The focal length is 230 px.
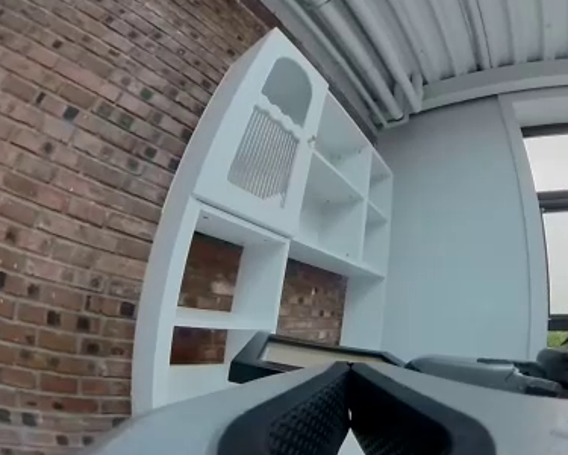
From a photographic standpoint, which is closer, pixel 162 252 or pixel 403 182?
pixel 162 252

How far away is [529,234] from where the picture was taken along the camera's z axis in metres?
0.78

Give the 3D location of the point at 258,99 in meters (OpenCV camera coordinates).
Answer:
(-0.081, -0.346, 0.605)

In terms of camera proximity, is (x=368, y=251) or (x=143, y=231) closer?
(x=143, y=231)

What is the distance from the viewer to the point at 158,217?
715 millimetres

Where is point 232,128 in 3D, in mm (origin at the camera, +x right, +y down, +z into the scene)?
(-129, -236, 549)

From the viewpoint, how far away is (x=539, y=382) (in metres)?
0.06

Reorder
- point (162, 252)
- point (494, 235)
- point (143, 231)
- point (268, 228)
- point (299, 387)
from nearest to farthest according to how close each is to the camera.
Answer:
point (299, 387), point (162, 252), point (268, 228), point (143, 231), point (494, 235)

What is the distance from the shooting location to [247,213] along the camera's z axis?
1.832 feet

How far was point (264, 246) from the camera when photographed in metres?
0.72

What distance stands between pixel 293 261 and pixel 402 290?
0.71 meters

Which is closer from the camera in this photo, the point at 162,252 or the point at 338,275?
the point at 162,252

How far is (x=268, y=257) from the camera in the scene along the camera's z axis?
68.6cm

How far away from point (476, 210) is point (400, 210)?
19.50 inches

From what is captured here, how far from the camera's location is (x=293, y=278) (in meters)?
1.05

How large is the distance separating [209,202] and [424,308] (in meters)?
1.22

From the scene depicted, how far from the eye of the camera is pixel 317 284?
3.796 feet

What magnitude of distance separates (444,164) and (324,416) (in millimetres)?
1686

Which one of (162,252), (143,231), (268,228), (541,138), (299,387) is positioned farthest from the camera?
(541,138)

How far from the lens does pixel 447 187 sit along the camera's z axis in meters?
1.22

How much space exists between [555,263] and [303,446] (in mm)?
1893

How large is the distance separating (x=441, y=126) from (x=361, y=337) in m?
1.61

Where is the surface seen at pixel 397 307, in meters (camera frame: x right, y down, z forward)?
(0.664, 0.478, 1.193)
